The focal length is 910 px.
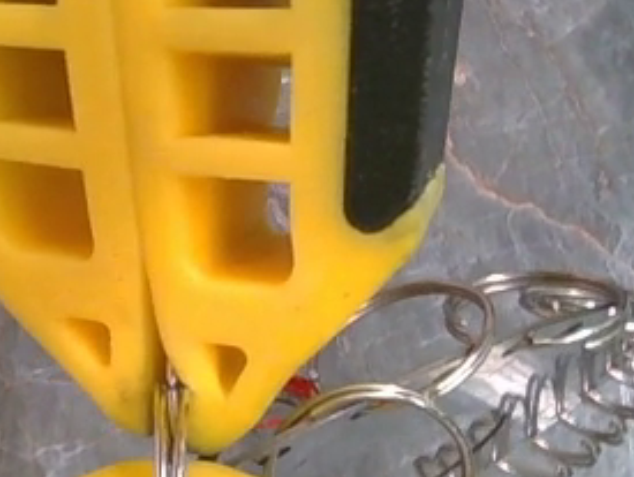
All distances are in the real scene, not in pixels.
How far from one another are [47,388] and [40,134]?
21.3 cm

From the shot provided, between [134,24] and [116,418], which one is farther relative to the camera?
[116,418]

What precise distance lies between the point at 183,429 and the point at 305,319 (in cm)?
1.7

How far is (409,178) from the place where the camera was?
7.5 centimetres

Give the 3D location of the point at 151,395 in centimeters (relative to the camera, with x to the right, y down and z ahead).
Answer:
(-1.7, 1.6, 9.1)

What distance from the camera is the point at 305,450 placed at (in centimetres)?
27.1

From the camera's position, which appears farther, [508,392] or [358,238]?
[508,392]

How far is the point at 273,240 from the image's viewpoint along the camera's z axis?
0.296ft

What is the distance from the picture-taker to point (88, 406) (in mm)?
274

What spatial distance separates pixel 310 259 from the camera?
0.080 m

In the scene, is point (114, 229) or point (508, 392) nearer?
point (114, 229)

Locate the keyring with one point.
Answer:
(171, 466)

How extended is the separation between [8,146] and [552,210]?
0.245 m

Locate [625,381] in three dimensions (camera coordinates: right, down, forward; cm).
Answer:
(8.7, 4.0, 28.2)

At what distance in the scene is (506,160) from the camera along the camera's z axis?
0.309m

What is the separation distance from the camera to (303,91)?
72mm

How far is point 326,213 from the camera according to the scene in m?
0.077

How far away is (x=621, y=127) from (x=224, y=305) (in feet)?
0.846
